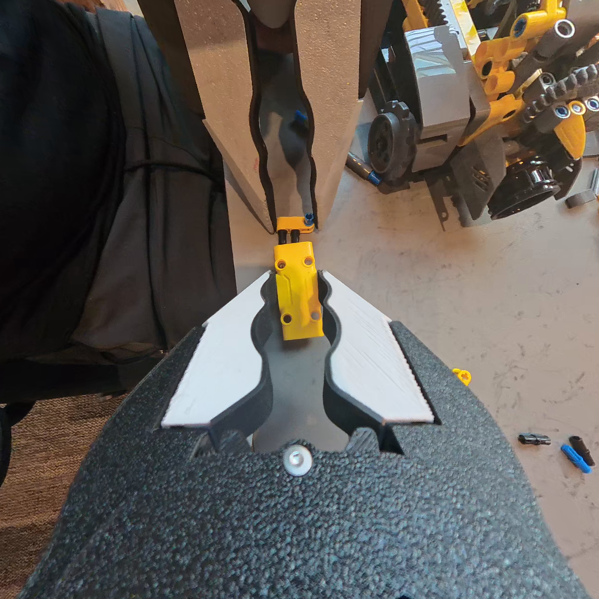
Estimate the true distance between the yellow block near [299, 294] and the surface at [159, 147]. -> 244 mm.
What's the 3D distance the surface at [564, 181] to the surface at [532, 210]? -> 37 mm.
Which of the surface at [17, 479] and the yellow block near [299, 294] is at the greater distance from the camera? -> The surface at [17, 479].
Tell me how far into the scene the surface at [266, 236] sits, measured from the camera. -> 159 mm.
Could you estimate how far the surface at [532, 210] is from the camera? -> 174 mm.
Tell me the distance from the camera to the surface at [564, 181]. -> 140 mm.
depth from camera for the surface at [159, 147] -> 262 mm.
